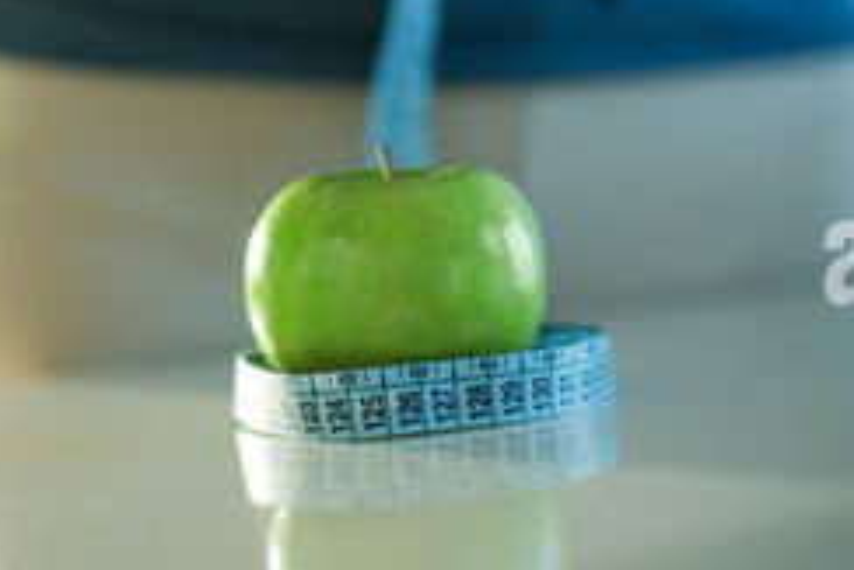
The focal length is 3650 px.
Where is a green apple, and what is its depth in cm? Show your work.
Location: (393, 271)
Opposite edges: (246, 285), (540, 253)
Apparent size = sqrt((540 - 246)^2 + (285 - 253)^2) = 296 px
Physical size ≈ 7.6 cm
Depth = focal length * physical size / apparent size = 3650 * 7.6 / 296 = 93.7 cm
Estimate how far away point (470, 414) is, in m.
0.939
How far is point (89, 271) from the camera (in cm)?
115.4
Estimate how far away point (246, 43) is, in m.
1.166
